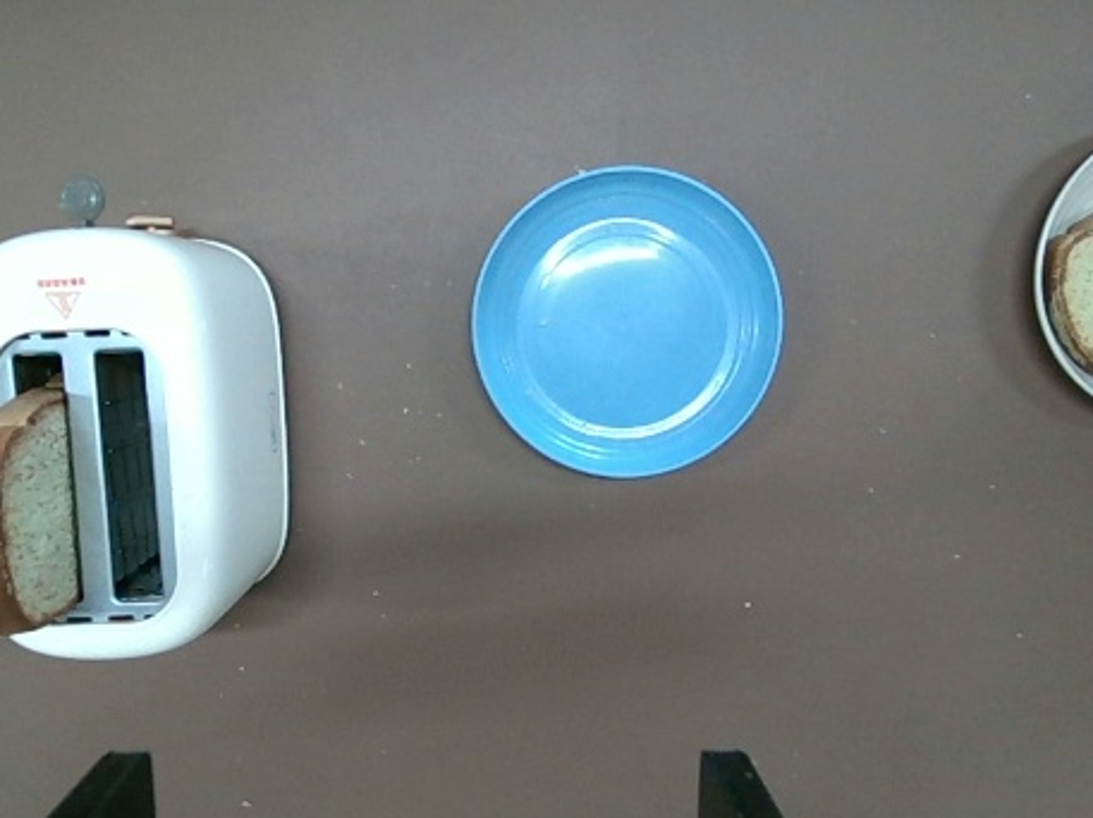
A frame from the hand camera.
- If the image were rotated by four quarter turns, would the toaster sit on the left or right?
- left
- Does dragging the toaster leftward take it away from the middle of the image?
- yes
